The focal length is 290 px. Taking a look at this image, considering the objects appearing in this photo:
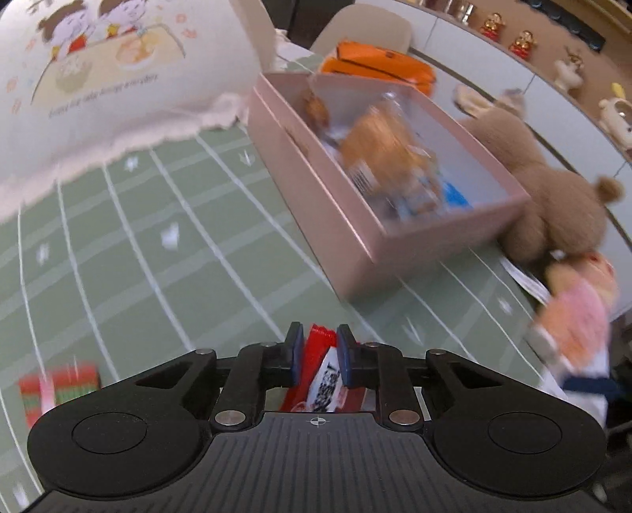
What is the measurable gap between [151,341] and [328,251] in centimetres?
12.1

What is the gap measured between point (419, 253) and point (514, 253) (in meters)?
0.154

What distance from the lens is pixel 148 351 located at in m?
0.141

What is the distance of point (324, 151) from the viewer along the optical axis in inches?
6.42

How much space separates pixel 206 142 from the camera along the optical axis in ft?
0.821

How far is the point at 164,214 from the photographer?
19.5 centimetres

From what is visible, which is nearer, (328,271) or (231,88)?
(328,271)

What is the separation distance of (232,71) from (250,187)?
157 millimetres

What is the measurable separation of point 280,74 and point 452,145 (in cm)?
19.4

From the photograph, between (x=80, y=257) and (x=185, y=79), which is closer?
(x=80, y=257)

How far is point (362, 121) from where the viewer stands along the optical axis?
21.8 cm

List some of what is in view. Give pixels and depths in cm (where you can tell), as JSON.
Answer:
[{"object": "green cloth", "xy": [158, 257], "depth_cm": 17.5}, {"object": "pink box", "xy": [356, 221], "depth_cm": 15.3}, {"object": "small red snack packet", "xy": [322, 375]}]

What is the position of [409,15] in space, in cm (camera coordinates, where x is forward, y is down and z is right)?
(82.6, -97.0, 36.8)

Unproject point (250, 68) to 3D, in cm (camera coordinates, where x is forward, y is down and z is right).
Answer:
(27.5, -21.5, -7.4)

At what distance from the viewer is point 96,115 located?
19.7cm

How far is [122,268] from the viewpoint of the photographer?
0.534ft

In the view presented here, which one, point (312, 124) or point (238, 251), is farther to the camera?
point (312, 124)

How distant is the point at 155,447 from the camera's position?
4.6 cm
